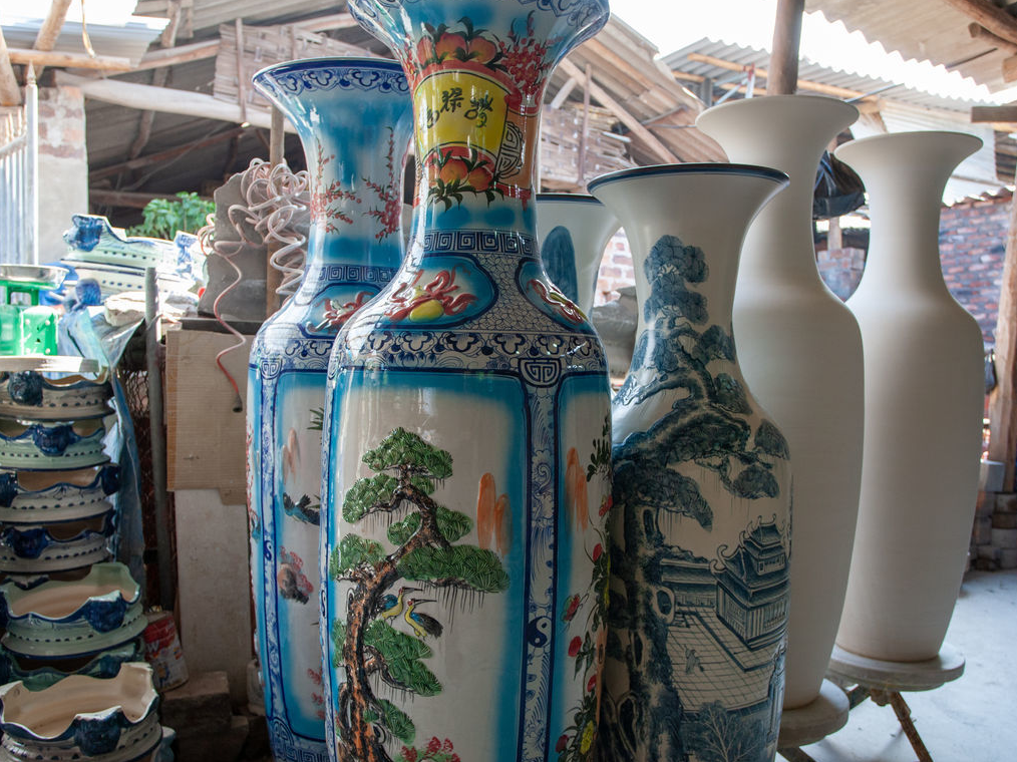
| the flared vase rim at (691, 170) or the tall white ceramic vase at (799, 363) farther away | The tall white ceramic vase |
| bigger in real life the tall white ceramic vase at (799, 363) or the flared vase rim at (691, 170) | The tall white ceramic vase |
